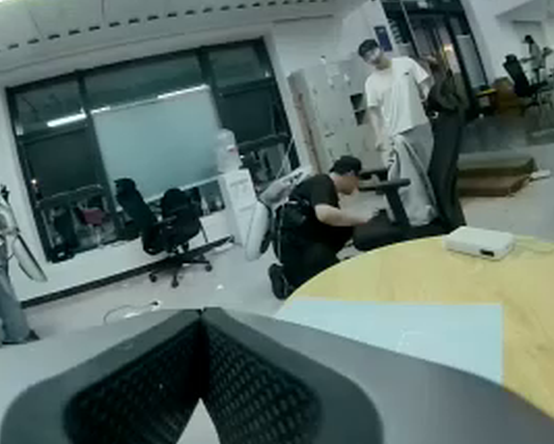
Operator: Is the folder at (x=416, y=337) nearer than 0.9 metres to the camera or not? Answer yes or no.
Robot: yes
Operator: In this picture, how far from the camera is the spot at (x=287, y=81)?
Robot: The depth of the spot at (x=287, y=81) is 4.06 metres.
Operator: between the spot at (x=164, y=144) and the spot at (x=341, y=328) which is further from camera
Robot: Of the pair the spot at (x=164, y=144) and the spot at (x=341, y=328), the one farther out is the spot at (x=164, y=144).
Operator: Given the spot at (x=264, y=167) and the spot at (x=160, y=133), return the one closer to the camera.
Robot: Checking the spot at (x=264, y=167) against the spot at (x=160, y=133), the one with less depth is the spot at (x=160, y=133).
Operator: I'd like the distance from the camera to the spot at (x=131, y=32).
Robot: The spot at (x=131, y=32) sits 3.07 metres from the camera.
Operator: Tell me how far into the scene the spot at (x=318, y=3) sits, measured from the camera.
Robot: In this image, the depth of the spot at (x=318, y=3) is roughly 4.13 metres.
